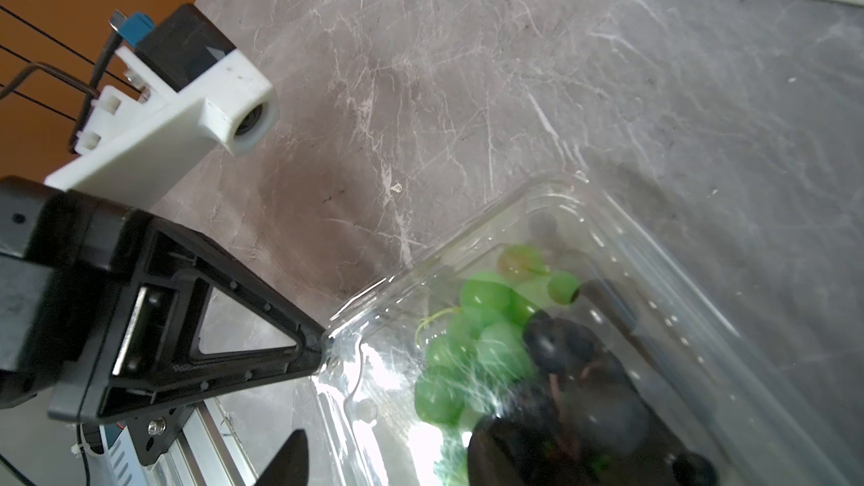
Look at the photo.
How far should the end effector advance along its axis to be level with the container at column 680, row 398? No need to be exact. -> approximately 4 cm
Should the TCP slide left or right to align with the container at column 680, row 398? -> right
